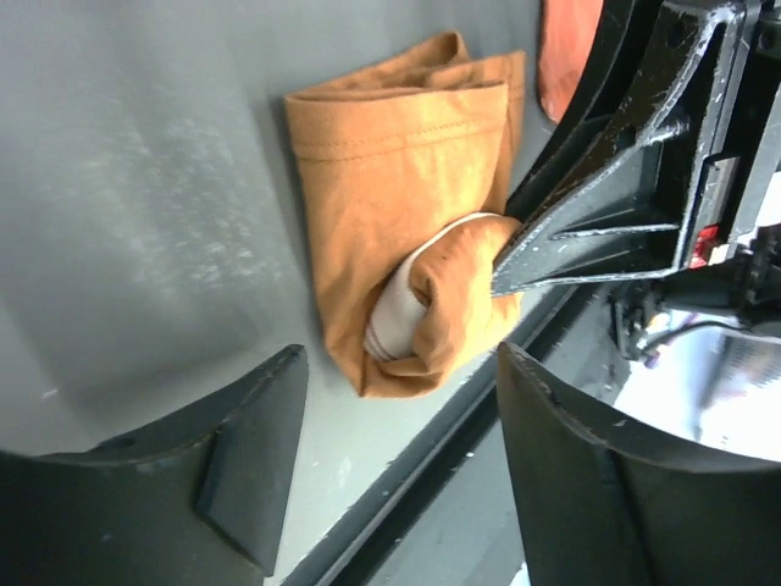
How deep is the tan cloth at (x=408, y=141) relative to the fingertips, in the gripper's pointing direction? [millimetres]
51 mm
